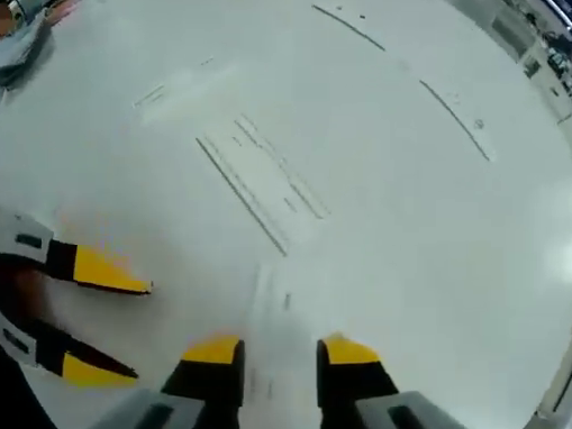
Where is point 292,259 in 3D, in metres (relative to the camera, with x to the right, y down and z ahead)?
(0.004, 0.029, 0.148)

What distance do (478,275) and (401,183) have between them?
0.367 ft

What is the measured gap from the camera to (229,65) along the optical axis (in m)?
0.188

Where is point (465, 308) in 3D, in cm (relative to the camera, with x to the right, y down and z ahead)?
(15.3, 7.6, 14.6)

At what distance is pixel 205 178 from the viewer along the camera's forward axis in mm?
158

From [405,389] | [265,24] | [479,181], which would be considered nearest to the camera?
[405,389]

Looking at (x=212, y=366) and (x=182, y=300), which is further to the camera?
(x=182, y=300)

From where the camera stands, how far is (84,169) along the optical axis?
153mm

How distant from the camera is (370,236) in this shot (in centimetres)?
15.5

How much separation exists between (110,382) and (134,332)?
0.148 ft

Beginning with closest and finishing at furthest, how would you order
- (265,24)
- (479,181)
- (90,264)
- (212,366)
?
(212,366), (90,264), (479,181), (265,24)

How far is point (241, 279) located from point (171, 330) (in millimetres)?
61

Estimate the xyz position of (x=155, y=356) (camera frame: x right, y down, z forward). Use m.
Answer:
(-0.089, 0.097, 0.124)

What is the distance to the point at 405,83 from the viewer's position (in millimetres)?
199

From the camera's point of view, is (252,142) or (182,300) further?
(252,142)

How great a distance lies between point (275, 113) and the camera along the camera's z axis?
0.574 ft

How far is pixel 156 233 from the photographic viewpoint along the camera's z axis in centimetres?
14.6

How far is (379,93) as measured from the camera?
19.0cm

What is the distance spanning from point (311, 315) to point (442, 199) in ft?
0.461

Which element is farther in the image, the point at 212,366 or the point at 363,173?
the point at 363,173

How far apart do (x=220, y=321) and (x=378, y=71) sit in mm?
264

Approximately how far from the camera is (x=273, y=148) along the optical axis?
0.547 ft

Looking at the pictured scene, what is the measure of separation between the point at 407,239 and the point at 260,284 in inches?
4.27
